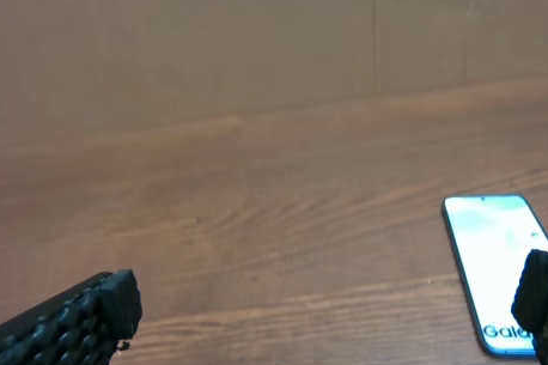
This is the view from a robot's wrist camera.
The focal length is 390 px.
Q: left/right distance from the fingertips to the phone
No need to be exact. Don't use digits.
A: Right by one hundred fifty-seven millimetres.
Q: How far forward until the jaws are level with the phone? No need to be exact. Don't use digits.
A: Two hundred one millimetres.
